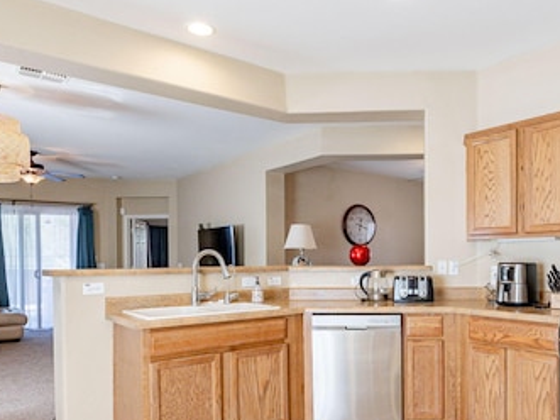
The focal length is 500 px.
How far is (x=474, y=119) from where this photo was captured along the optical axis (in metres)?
3.56

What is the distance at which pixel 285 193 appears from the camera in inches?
260

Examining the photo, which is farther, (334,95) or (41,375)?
(41,375)

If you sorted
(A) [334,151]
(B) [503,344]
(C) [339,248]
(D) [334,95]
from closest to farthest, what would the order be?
1. (B) [503,344]
2. (D) [334,95]
3. (A) [334,151]
4. (C) [339,248]

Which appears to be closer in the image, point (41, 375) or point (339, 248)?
point (41, 375)

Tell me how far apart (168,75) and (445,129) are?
74.9 inches

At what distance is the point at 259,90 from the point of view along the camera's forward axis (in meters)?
3.75

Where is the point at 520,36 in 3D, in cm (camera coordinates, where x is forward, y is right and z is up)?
(302, 152, 109)

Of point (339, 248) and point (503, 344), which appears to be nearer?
point (503, 344)

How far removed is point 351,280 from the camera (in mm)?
3741

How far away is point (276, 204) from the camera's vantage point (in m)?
6.46

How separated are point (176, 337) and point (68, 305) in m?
0.72

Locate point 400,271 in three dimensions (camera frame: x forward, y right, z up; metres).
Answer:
(3.56, 0.90, -0.46)

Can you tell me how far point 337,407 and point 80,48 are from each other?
2.57 meters

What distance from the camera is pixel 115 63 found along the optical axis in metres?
3.22

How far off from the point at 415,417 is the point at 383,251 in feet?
14.5

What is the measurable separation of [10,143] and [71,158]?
3.46 m

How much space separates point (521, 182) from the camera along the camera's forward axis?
115 inches

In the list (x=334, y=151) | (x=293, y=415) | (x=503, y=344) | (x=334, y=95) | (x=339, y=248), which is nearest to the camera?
(x=503, y=344)

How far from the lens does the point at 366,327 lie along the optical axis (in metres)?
3.08

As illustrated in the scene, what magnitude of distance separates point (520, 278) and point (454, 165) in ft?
3.33

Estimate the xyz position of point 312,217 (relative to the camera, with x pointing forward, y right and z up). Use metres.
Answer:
(6.83, 0.48, -0.12)

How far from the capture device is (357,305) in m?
3.29
